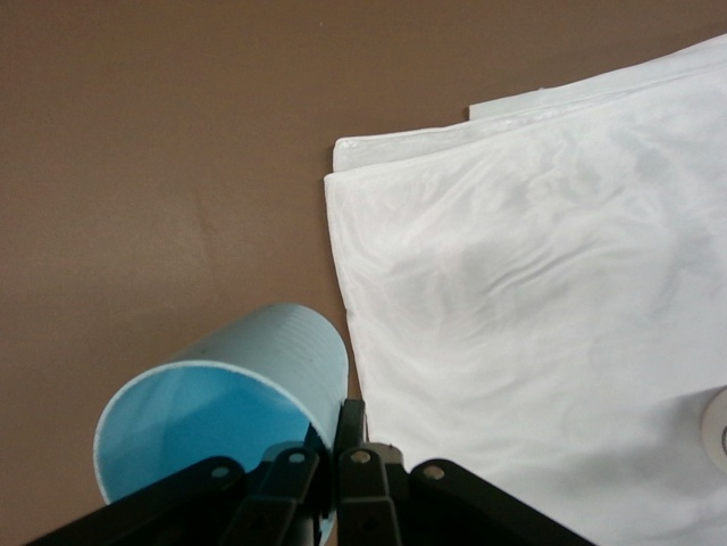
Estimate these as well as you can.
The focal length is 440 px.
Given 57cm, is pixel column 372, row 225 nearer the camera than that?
Yes.

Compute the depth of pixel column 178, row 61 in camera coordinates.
Approximately 36.1cm.

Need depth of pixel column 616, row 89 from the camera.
Approximately 36.0cm.

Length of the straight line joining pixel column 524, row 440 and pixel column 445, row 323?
Approximately 13.0cm.

